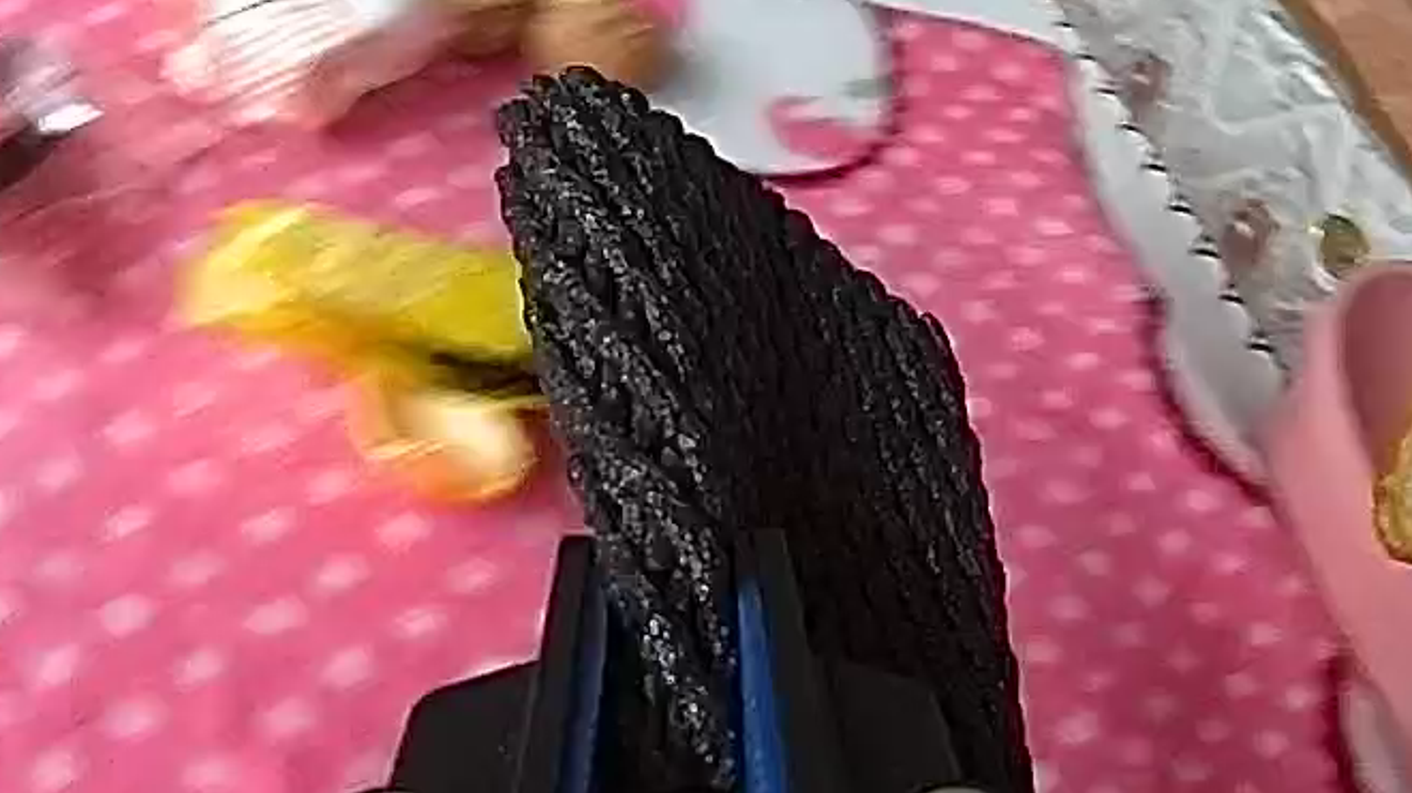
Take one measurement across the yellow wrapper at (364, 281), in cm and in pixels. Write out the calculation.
Real size ≈ 2.9 cm
Edge pixels: (345, 368), (377, 228)
Apparent size = sqrt((377 - 345)^2 + (368 - 228)^2) = 144 px
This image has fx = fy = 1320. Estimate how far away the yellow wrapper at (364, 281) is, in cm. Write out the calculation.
Distance = focal length * real size / apparent size = 1320 * 2.9 / 144 = 26.6 cm
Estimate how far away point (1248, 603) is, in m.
0.315
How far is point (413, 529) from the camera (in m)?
0.261
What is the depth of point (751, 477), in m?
0.129
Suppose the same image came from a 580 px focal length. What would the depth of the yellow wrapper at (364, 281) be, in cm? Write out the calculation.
Distance = focal length * real size / apparent size = 580 * 2.9 / 144 = 11.7 cm
